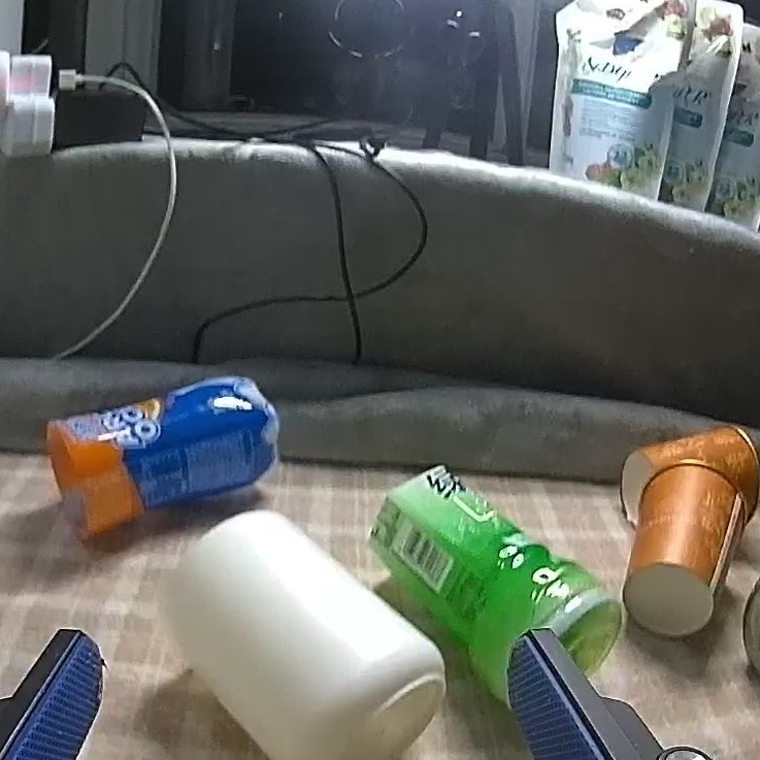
Someone wants to drag the white jar seen at (331, 683) to the green bottle seen at (492, 585). Do they drag it right or left in the picture? Format: JSON
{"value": "right"}
is the white jar seen at (331, 683) narrow enough for a gripper opening of 0.1 meters? Format: JSON
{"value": true}
